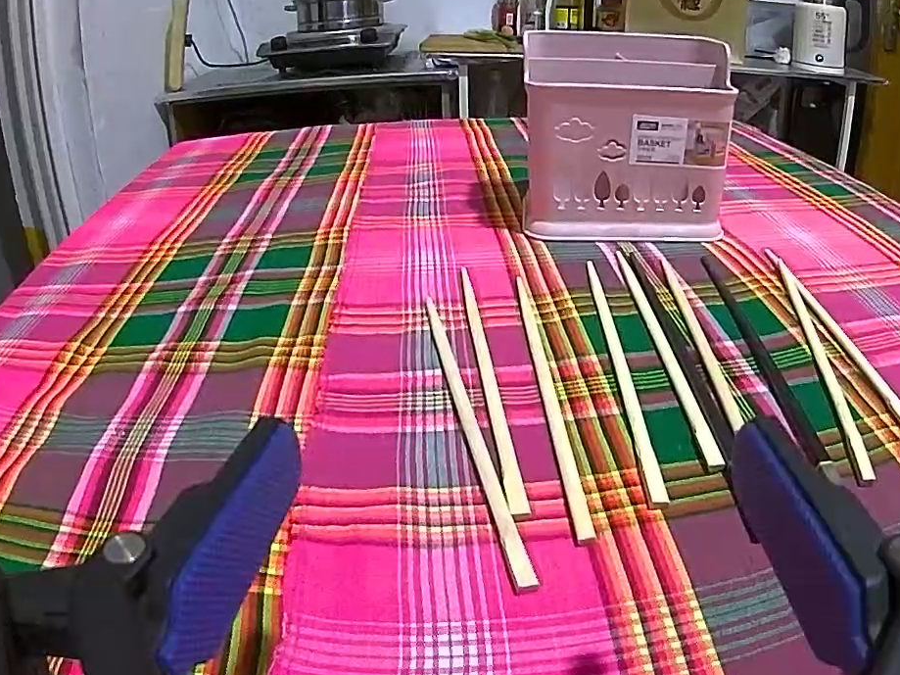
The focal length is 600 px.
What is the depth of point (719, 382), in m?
0.265
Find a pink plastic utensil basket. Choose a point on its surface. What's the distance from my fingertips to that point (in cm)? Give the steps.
Where the fingertips would meet: pixel (512, 414), depth ≈ 13.1 cm
Pink plastic utensil basket: pixel (624, 137), depth ≈ 38.9 cm
Ahead = object depth − fingertip depth = 38.9 − 13.1 = 25.8 cm
Right of the fingertips ≈ 7.4 cm
Down from the fingertips ≈ -11.4 cm
Straight-line distance = √(ahead² + right² + down²) = √(25.8² + 7.4² + (-11.4)²) = 29.2 cm
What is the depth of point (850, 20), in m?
1.267
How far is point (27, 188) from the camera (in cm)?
99.1
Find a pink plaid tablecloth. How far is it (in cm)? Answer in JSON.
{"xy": [131, 327], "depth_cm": 30.4}
